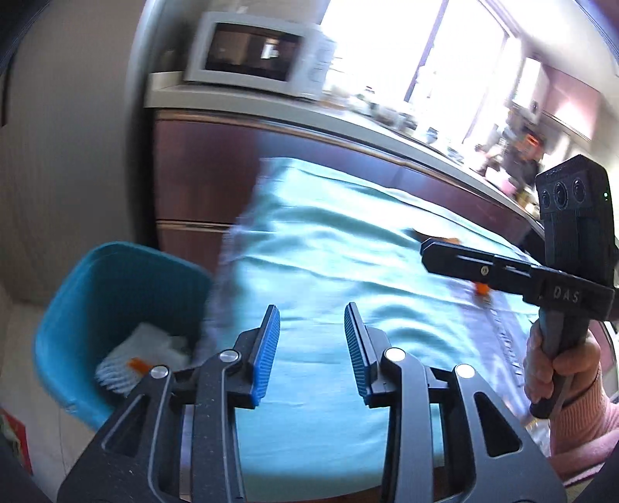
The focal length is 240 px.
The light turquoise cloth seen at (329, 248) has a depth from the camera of 25 centimetres.
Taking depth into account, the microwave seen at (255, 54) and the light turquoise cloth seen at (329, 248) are 67 centimetres apart.
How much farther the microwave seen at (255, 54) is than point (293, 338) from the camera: 37 centimetres.
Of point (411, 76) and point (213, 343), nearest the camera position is point (213, 343).
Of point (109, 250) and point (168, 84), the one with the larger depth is point (168, 84).
